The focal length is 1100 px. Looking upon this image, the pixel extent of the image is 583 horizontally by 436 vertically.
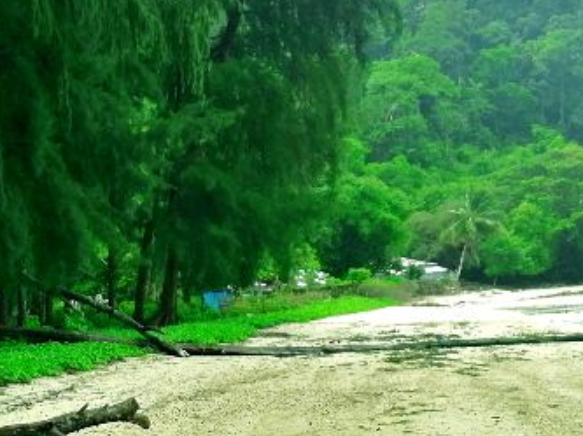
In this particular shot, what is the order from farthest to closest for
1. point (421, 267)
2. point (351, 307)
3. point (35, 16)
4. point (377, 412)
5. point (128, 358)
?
1. point (421, 267)
2. point (351, 307)
3. point (128, 358)
4. point (35, 16)
5. point (377, 412)

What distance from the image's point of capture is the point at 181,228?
2259cm

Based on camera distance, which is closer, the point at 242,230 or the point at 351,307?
the point at 242,230

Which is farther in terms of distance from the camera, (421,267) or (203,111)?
(421,267)

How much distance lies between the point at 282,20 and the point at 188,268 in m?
5.79

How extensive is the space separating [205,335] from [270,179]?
435 cm

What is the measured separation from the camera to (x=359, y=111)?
2763 centimetres

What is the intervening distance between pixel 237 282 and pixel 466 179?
56162 millimetres

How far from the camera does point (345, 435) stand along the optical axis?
877 centimetres

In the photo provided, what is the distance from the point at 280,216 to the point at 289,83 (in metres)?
2.92

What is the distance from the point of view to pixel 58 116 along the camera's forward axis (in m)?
15.8

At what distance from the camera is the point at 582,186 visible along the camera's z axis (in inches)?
2807

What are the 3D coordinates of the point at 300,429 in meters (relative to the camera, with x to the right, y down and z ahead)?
(0.07, 1.76, 9.12)

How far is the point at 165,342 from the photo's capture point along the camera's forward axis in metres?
17.9

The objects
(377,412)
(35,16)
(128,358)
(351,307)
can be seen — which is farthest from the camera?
(351,307)

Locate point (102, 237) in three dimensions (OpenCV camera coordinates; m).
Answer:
(-2.97, 0.30, 17.23)

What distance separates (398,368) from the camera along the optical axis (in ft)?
49.5

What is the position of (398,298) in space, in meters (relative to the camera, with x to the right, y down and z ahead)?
(4.96, 3.73, 50.94)

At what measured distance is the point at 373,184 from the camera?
53.5 meters

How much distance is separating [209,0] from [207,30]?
53 cm

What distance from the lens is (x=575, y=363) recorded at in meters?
15.5

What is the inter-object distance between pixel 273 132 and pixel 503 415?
557 inches

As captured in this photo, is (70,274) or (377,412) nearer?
(377,412)
